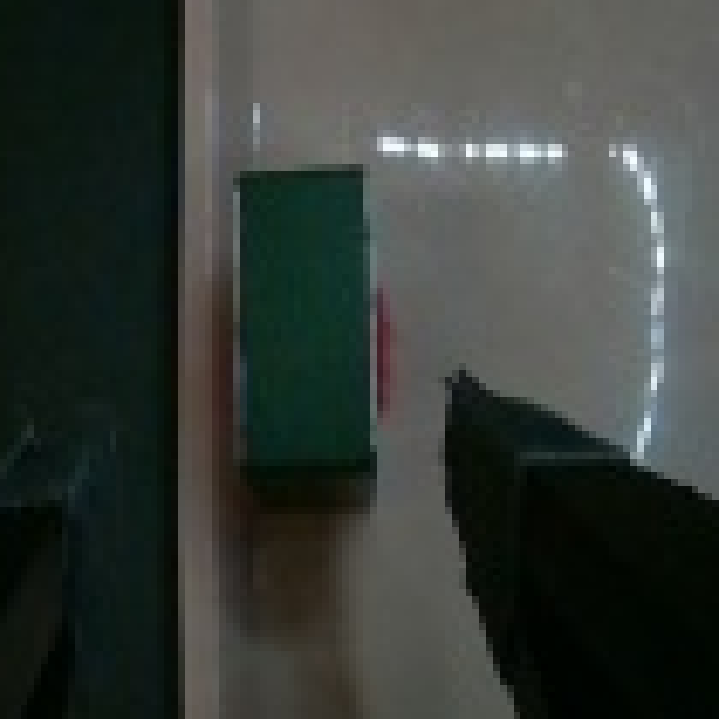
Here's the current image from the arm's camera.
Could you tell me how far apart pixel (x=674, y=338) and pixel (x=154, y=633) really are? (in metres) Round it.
~0.10 metres.

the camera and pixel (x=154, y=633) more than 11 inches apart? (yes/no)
No.

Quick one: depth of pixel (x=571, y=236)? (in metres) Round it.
~0.21 metres.

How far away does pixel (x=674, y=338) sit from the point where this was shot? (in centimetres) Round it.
~20 centimetres.

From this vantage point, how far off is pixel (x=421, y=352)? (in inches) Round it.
~8 inches.

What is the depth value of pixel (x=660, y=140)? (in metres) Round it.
~0.21 metres.

